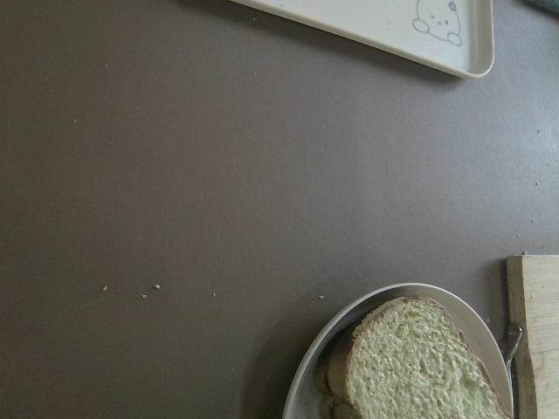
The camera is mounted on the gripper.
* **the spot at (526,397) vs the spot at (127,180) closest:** the spot at (127,180)
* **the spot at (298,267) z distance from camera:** 0.281 m
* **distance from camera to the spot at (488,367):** 0.319 m
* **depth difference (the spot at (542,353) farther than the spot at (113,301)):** 0.123 m
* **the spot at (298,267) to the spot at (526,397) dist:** 0.243 m
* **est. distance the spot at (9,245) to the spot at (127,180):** 0.069 m
